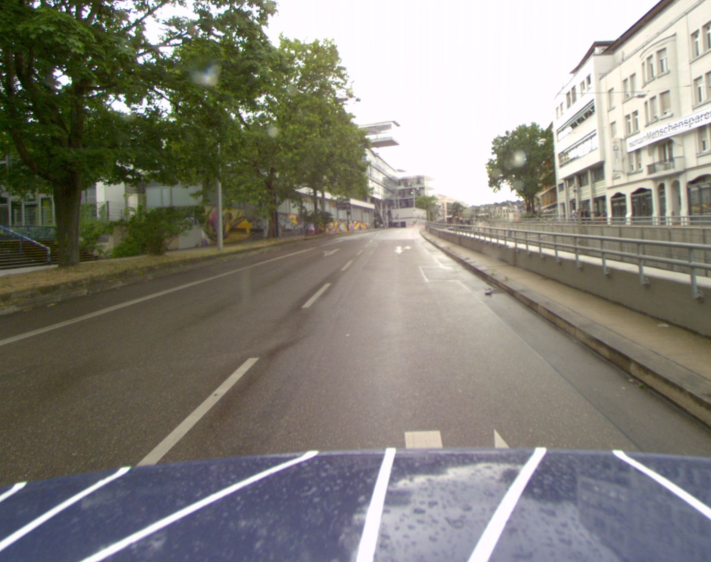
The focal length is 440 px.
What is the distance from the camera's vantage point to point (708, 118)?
2756 centimetres

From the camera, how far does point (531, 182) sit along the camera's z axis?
71.7 m

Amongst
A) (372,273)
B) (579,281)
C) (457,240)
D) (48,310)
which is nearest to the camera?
(579,281)

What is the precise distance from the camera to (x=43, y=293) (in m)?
11.1

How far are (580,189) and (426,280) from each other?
5022cm

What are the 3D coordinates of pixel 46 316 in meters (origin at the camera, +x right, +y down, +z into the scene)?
(-6.17, 0.64, 9.71)

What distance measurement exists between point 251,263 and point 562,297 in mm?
14472

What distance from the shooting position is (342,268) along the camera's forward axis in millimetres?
15958

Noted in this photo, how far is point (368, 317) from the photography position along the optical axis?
26.0 feet

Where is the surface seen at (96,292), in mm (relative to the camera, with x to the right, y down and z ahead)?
(-6409, 198, 11877)

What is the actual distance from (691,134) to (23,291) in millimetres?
39400

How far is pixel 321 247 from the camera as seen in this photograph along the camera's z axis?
2824 cm

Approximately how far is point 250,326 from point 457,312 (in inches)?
142

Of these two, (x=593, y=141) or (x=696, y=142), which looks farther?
(x=593, y=141)

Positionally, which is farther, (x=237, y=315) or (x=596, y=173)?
(x=596, y=173)

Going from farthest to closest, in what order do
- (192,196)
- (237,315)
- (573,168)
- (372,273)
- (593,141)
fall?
(573,168) → (593,141) → (192,196) → (372,273) → (237,315)

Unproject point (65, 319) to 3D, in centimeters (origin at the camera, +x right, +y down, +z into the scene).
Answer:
(-551, 68, 921)

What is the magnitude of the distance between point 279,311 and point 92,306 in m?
4.71

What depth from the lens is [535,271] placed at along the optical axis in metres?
9.93

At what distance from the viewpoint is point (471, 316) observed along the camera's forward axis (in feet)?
24.6

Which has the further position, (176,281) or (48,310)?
(176,281)

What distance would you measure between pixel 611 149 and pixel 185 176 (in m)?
40.2

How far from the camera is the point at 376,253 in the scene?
2107cm
